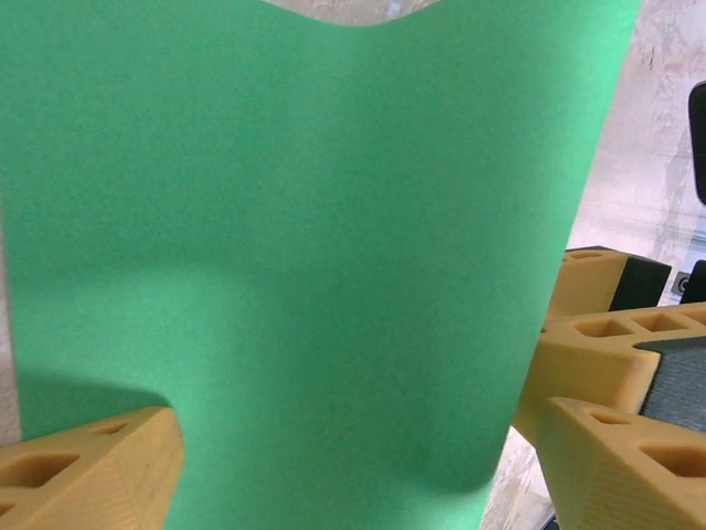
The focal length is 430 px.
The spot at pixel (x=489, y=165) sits 9.9 cm from the camera.
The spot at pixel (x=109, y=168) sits 7.2 cm from the camera.
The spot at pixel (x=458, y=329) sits 10.5 cm from the camera.
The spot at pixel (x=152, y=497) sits 8.3 cm from the camera.
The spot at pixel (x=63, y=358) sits 7.5 cm from the camera.
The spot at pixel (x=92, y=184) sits 7.1 cm from the camera.
